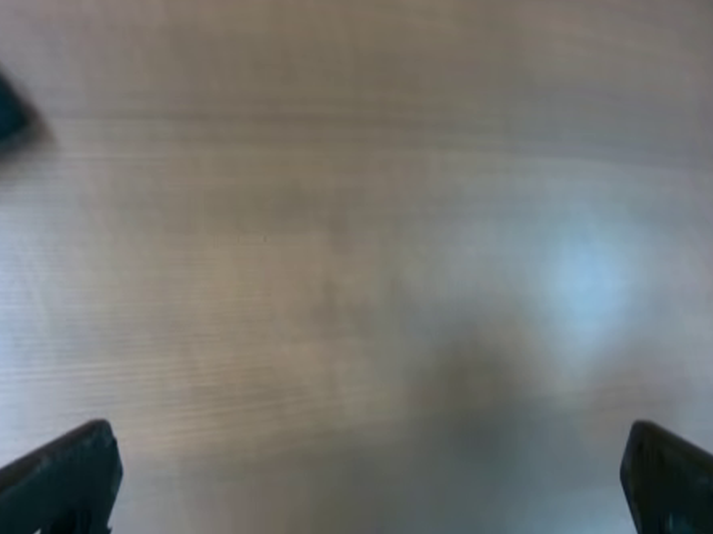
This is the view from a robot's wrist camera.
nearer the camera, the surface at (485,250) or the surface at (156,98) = The surface at (156,98).
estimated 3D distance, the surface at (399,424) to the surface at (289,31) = 20.3 centimeters.
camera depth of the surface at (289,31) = 26.1 centimeters.
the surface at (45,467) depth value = 7.7 centimeters.
